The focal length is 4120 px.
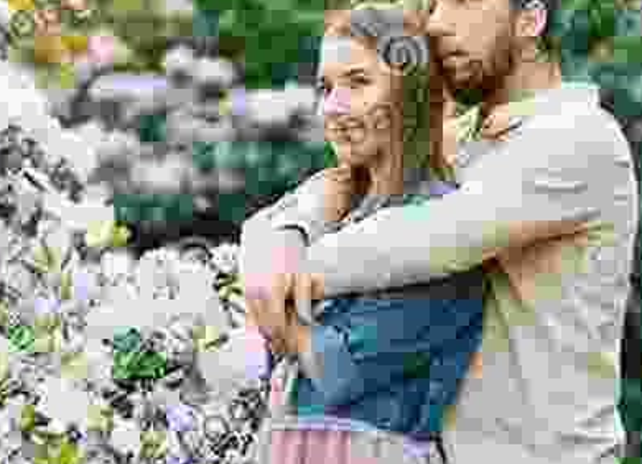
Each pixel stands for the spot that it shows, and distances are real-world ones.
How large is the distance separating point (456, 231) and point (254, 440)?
1055 mm

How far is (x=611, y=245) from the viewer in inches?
231

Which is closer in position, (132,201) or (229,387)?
(229,387)

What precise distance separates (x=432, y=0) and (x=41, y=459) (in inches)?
34.3

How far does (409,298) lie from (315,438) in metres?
0.25

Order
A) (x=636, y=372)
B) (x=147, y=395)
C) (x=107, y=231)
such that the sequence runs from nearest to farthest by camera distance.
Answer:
(x=147, y=395), (x=107, y=231), (x=636, y=372)

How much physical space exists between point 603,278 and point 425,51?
41 centimetres

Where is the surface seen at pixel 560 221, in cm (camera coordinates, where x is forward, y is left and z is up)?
(570, -33, 1)

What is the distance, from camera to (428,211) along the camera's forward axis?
5.55 m

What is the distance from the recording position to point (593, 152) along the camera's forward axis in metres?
5.78

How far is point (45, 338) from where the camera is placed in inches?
270

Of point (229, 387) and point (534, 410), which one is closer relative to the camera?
point (534, 410)

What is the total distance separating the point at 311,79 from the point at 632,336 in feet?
7.75

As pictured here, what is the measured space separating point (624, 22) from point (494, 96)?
9468 millimetres

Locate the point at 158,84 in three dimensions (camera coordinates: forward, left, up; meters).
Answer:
(16.54, 0.65, 0.59)

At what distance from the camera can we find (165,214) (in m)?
16.0

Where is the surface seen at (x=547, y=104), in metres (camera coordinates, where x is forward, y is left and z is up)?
(5.96, -0.33, 0.18)

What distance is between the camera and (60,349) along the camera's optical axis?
6.79m

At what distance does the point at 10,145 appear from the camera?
7.99 metres

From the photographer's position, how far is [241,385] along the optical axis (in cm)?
691

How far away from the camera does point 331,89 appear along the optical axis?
19.0 feet

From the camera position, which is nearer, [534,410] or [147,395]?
[534,410]

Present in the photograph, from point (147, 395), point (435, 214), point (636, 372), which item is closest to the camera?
point (435, 214)
